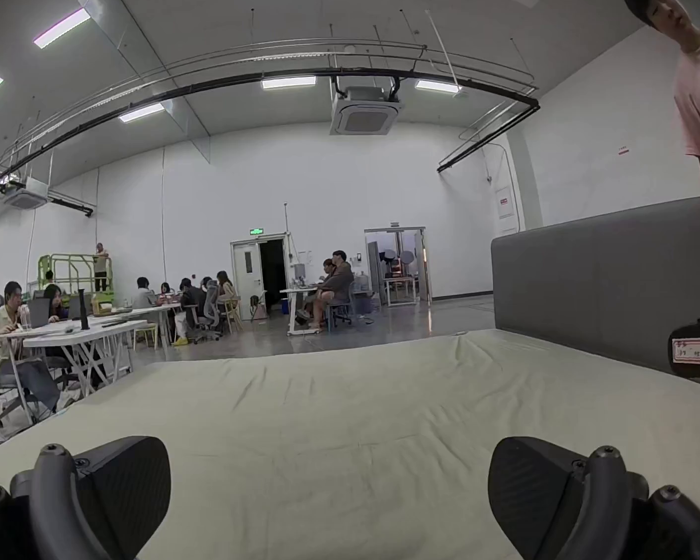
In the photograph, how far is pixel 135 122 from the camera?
489.6 cm

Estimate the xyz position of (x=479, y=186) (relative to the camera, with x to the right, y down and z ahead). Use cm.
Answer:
(396.0, -288.7, 785.0)

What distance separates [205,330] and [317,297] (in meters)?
2.08

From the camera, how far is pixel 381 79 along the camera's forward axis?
16.924ft

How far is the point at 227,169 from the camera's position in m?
6.74

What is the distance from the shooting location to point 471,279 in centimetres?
772.7

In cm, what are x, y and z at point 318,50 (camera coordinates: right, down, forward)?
(-45.5, -415.4, 402.1)

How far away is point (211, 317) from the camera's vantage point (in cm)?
435.9

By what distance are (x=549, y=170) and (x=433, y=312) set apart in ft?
17.02

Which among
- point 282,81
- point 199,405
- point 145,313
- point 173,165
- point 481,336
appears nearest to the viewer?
point 199,405

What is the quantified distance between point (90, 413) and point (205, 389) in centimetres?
44.2

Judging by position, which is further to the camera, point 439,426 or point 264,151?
point 264,151

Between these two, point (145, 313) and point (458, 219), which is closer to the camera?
point (145, 313)

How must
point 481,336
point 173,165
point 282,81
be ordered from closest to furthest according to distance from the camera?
1. point 481,336
2. point 282,81
3. point 173,165

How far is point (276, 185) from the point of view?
22.800 ft

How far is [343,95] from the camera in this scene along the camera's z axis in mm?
3540

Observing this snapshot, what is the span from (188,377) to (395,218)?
276.05 inches

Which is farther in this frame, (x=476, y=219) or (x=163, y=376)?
(x=476, y=219)

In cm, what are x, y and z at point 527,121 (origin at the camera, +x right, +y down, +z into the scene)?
(518.8, -462.6, 643.8)

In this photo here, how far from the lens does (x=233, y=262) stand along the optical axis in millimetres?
6809

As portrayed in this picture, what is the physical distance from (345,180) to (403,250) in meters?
2.43

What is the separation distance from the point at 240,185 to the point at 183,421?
7208 millimetres

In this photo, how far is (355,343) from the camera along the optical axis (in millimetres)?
3655
